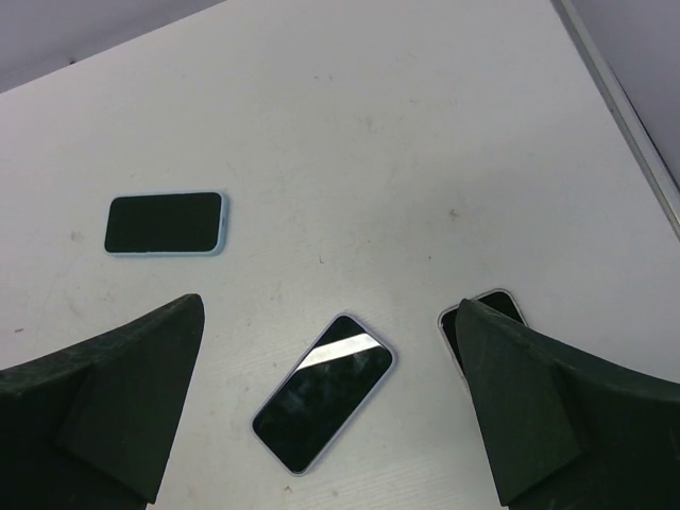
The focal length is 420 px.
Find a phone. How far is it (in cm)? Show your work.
Location: (338, 372)
Endpoints: (272, 453), (371, 334)
Size in the image = sqrt((371 - 272)**2 + (453 - 334)**2) = 155 px
Physical size ~ 14.6 cm
Depth = focal length * physical size / size in the image = 420 * 14.6 / 155 = 39.6 cm
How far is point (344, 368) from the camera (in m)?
0.399
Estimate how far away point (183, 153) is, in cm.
50.7
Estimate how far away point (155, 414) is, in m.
0.110
